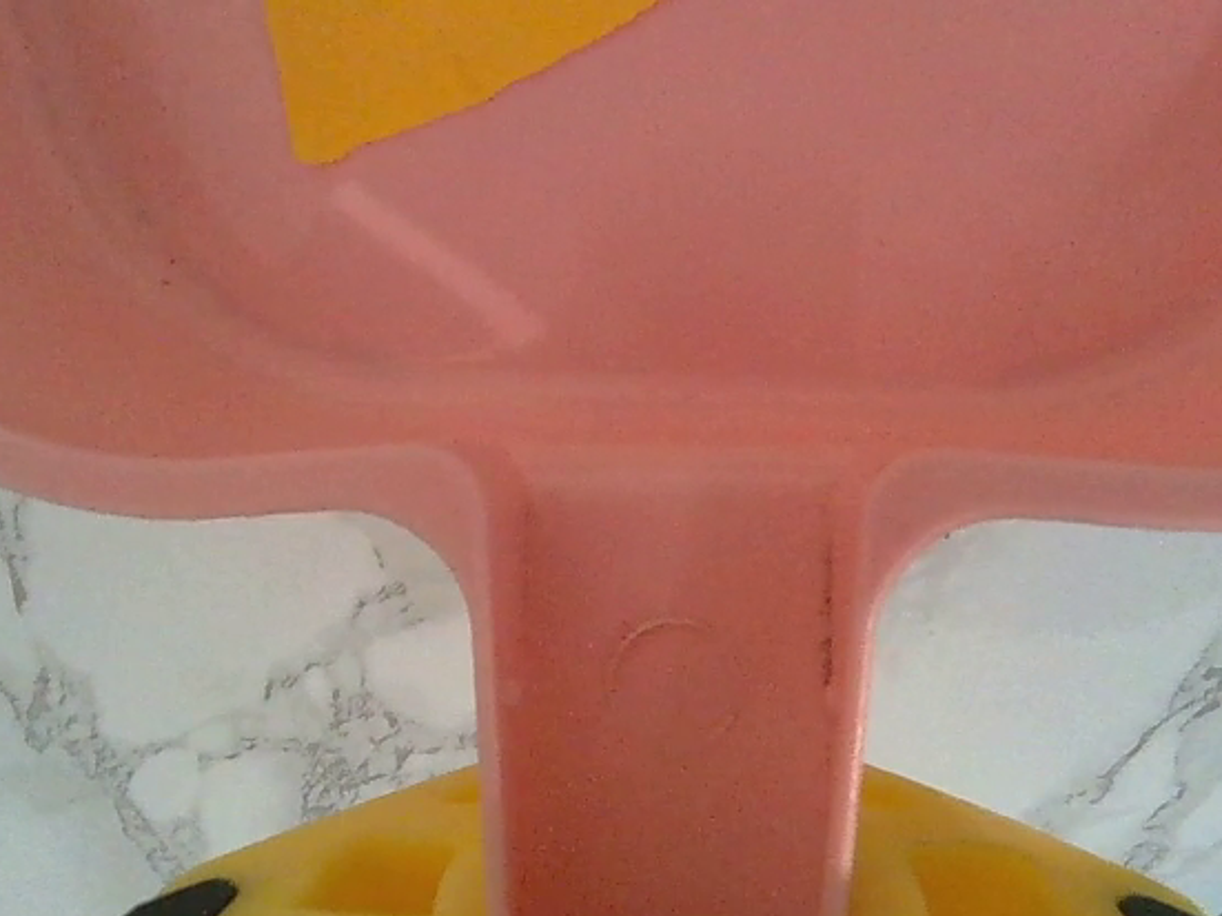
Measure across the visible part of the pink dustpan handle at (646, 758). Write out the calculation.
Actual size ≈ 2.5 cm
Endpoints: (484, 758), (857, 758)
Apparent size = 857 - 484 = 373 px
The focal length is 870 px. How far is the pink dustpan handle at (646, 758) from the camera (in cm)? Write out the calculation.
Depth = focal length × actual size / apparent size = 870 × 2.5 / 373 = 5.8 cm
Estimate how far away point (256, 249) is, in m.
0.09
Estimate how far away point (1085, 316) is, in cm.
8.9
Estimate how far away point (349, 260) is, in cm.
9.1
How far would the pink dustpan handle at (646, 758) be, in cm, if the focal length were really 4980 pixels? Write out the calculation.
Depth = focal length × actual size / apparent size = 4980 × 2.5 / 373 = 33.4 cm
